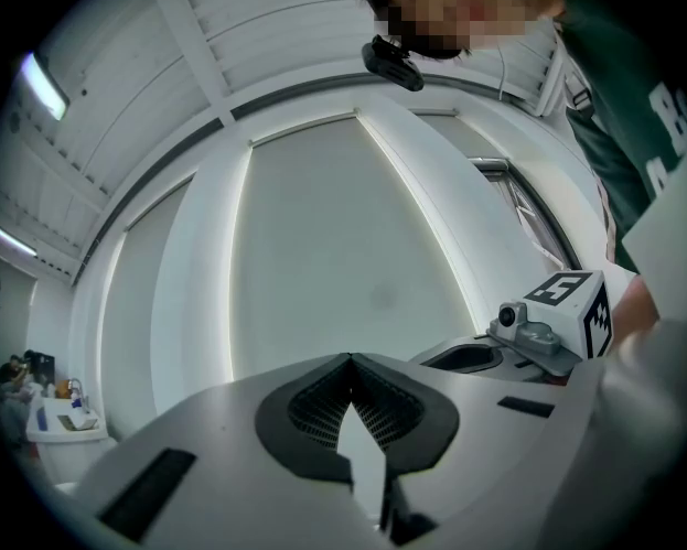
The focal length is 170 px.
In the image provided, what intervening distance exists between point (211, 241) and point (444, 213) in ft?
2.67

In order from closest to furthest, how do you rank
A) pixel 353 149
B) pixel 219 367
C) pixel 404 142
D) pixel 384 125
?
pixel 219 367
pixel 404 142
pixel 384 125
pixel 353 149

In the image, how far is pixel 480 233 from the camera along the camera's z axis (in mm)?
323

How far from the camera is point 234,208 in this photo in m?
0.70

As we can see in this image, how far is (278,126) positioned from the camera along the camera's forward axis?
0.86 m

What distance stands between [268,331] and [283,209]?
0.48 m

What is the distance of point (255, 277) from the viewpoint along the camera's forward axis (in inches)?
22.02

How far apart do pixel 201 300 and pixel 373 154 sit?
3.042 feet

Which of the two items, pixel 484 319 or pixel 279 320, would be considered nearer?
pixel 484 319

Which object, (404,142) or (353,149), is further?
(353,149)

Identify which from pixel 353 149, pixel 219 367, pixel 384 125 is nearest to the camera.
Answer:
pixel 219 367

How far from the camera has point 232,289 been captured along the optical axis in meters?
0.56

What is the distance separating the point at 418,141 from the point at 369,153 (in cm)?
31.0

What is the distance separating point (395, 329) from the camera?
0.43m

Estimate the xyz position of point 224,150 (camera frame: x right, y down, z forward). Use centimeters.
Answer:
(-67.7, -70.5, 69.4)

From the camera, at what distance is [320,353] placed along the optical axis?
0.44m

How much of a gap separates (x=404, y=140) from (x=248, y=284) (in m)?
0.80

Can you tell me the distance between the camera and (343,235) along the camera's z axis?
557mm

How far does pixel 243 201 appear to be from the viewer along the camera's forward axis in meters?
0.72

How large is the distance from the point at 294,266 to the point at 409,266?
1.211ft

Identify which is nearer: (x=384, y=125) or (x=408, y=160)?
(x=408, y=160)

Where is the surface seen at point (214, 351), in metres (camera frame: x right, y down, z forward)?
(-0.409, 0.242, 0.427)

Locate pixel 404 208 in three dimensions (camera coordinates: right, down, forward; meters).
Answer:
(0.219, -0.240, 0.559)
